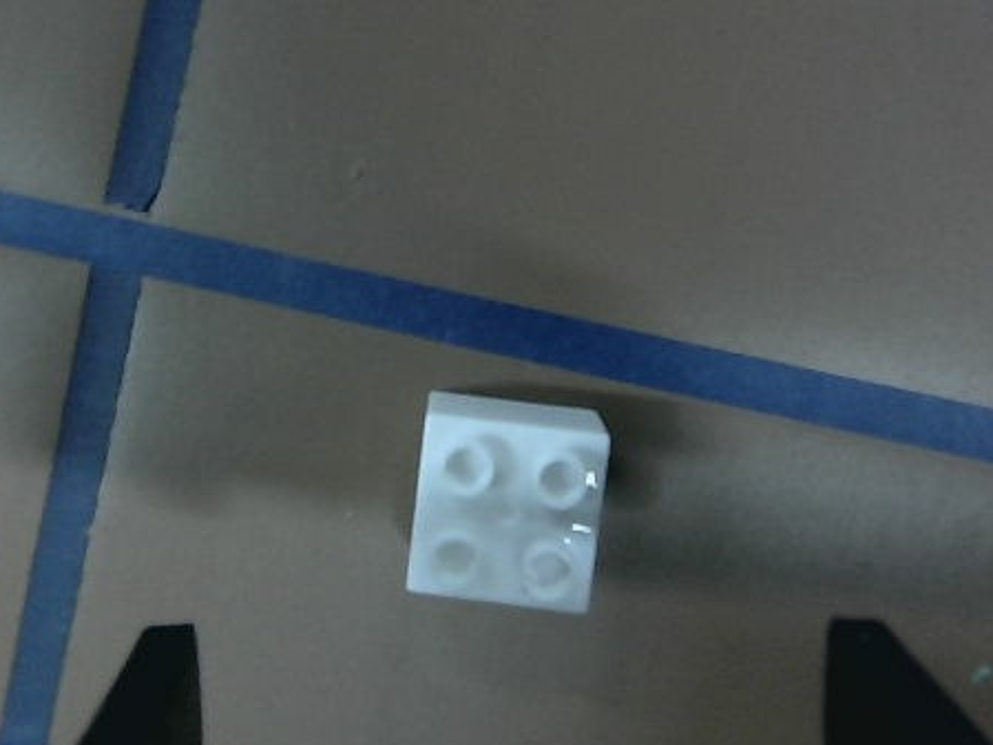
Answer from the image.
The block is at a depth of 17.5 cm.
